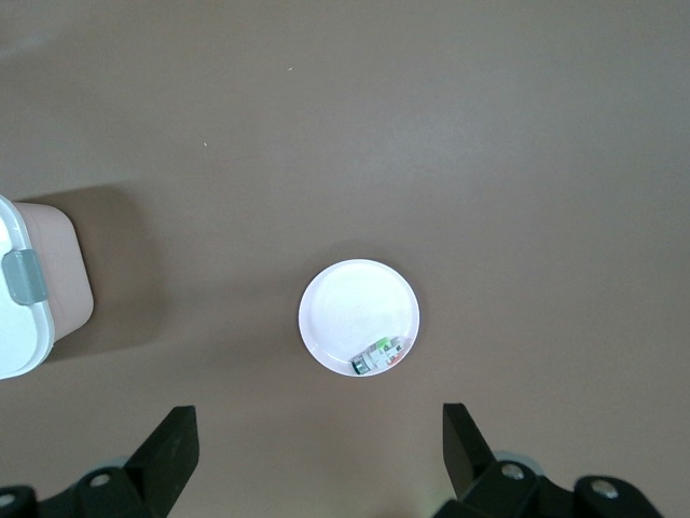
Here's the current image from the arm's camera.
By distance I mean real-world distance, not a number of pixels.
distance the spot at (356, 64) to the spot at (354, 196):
19.0 centimeters
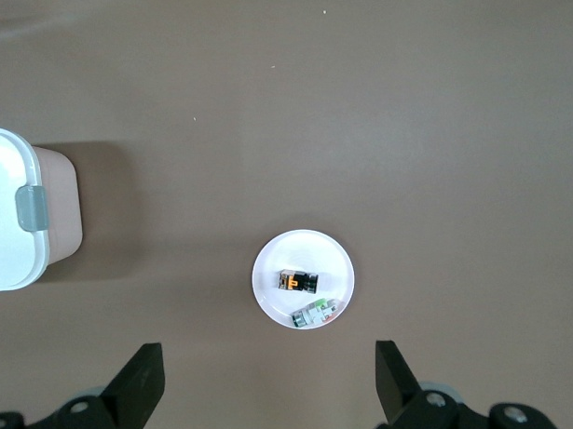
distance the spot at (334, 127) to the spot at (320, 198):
12.8 centimeters
